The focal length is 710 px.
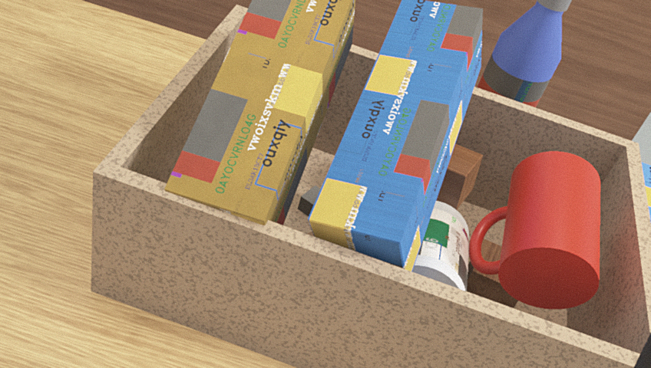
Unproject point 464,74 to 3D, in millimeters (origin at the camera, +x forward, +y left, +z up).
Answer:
(504, -99, 78)

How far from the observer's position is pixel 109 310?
51.3 centimetres

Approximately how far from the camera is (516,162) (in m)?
0.653

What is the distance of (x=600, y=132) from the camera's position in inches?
24.51

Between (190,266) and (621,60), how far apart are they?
85.2 cm

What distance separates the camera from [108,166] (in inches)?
17.73

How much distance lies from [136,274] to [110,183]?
80mm

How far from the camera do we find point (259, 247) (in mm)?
447

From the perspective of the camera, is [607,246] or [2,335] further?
[607,246]

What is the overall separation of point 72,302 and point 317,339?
0.592 ft

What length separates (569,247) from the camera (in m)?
0.473

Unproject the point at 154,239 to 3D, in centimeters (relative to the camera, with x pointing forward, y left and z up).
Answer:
(46.8, 11.3, -3.7)

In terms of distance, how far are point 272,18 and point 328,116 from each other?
0.619 feet

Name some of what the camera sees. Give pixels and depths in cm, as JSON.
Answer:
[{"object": "mug", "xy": [546, 232], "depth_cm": 48.2}, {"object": "box", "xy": [401, 134], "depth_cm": 46.8}]

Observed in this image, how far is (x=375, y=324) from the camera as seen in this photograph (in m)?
0.463

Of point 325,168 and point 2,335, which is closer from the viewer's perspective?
point 2,335

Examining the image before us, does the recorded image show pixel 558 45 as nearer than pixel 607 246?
No

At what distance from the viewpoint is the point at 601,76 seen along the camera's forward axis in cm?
110.5
